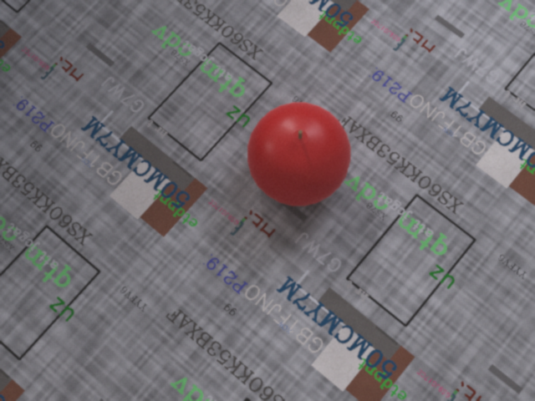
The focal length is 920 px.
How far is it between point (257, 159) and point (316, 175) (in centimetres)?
4.2

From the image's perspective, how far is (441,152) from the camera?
677 millimetres

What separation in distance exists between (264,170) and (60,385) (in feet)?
0.664

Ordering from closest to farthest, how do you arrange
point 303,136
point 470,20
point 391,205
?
point 303,136 → point 391,205 → point 470,20

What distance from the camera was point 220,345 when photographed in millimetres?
638

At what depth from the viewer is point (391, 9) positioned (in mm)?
712

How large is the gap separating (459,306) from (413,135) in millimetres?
130

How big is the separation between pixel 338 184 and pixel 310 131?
4.3cm

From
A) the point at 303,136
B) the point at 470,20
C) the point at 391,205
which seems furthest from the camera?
the point at 470,20

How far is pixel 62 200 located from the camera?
669mm

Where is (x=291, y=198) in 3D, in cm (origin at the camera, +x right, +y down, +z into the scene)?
(1.6, -0.1, 62.5)

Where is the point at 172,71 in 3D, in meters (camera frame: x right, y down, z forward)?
(-0.072, -0.097, 0.698)

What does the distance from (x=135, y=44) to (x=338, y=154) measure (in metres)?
0.193

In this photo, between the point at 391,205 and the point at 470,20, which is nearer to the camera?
the point at 391,205

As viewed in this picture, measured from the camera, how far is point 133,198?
66.9cm

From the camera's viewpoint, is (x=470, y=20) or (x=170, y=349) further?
(x=470, y=20)

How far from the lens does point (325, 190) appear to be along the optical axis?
2.047 feet

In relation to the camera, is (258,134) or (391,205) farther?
(391,205)

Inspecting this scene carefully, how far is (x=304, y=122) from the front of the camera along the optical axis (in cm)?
61.5

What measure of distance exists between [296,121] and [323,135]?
0.80 inches

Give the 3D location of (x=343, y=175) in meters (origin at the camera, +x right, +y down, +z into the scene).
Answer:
(0.052, -0.017, 0.631)

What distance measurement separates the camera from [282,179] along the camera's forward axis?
61.4 cm

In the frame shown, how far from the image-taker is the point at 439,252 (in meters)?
0.655
